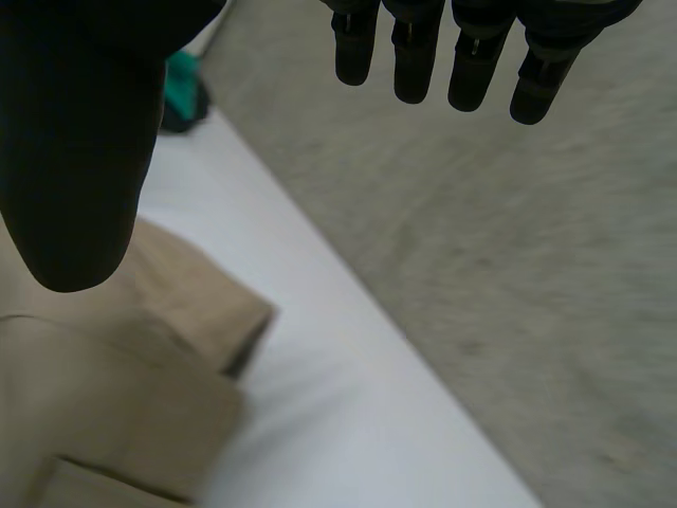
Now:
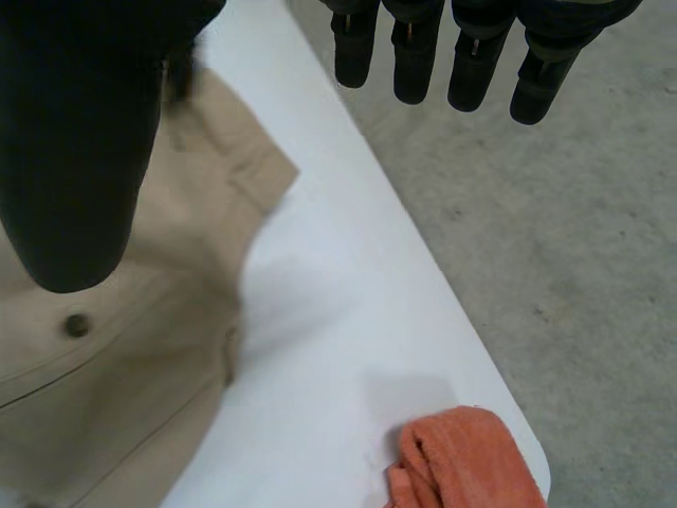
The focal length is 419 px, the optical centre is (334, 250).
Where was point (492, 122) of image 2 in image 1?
[494, 238]
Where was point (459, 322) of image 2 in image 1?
[509, 487]
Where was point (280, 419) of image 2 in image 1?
out of view
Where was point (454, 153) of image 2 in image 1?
[457, 277]
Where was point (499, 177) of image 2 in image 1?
[516, 298]
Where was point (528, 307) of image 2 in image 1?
[591, 455]
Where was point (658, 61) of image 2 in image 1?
[663, 157]
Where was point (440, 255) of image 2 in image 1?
[465, 397]
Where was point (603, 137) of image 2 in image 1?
[626, 240]
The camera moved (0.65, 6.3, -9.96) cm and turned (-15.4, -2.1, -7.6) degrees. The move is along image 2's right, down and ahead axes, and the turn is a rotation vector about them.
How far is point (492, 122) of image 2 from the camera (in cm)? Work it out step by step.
Same point in image 1: (494, 238)
Lens distortion: small
Without the rotation = (494, 238) rotated by (15.4, 2.1, 7.6) degrees = (526, 145)
Parallax in x = 526 - 492 = 34 px
Pixels from centre = 526 - 334 = 192 px
Depth = (focal length · move right - pixels from centre · move ahead) / parallax = (419 · 0.65 - 192 · (-9.96)) / 34 = (272.35 - (-1912.32)) / 34 = 2184.67 / 34 = 64.3 cm
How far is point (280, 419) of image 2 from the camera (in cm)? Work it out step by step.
Same point in image 1: out of view, so can't triangulate
Estimated depth ≈ 34.7 cm
